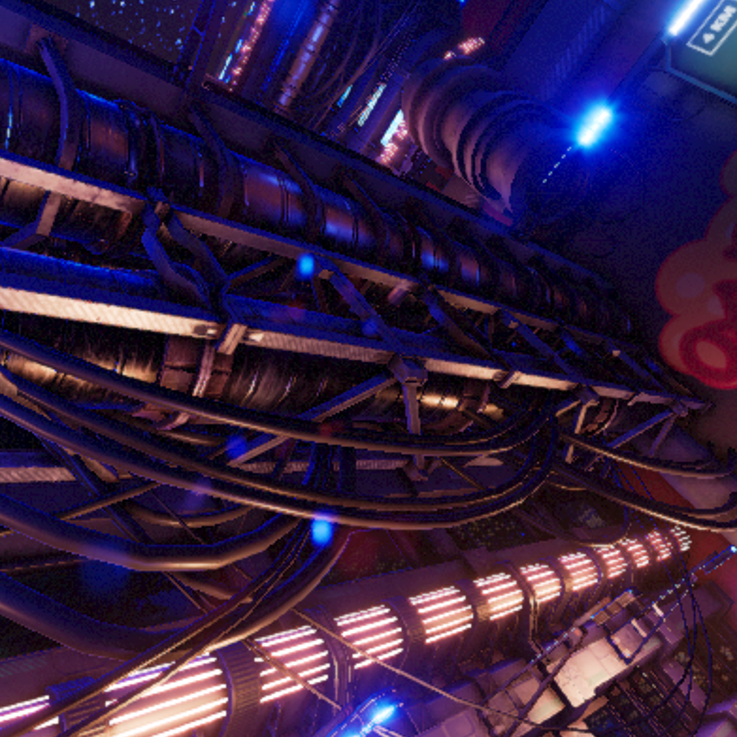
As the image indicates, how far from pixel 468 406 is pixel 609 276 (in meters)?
12.1

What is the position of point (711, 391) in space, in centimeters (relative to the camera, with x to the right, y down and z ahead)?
(921, 64, 1737)

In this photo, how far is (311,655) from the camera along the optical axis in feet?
25.2

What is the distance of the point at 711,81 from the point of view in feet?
57.5

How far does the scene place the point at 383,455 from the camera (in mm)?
9108

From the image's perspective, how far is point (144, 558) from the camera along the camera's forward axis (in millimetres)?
4427

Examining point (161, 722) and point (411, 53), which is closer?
point (161, 722)

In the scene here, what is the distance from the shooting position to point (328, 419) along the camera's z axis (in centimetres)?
696

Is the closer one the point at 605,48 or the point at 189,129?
the point at 189,129

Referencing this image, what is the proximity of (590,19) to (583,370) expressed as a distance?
51.6 ft

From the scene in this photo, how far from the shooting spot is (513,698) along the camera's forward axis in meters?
9.03

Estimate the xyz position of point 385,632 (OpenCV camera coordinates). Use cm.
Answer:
(21, 385, 877)

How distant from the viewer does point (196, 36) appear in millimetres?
8319

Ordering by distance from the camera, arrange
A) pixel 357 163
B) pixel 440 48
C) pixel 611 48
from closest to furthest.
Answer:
pixel 357 163
pixel 611 48
pixel 440 48

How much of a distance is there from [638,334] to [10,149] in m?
17.1

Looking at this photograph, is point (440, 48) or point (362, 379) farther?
point (440, 48)

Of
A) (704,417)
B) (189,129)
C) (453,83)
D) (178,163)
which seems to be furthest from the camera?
(453,83)

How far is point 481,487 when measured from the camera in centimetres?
987

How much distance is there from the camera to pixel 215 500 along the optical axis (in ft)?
31.4

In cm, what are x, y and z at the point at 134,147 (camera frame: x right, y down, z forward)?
(-271, -253, 675)

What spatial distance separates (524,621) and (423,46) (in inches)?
1446

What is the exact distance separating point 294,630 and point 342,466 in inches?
111

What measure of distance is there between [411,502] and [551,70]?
21724 mm
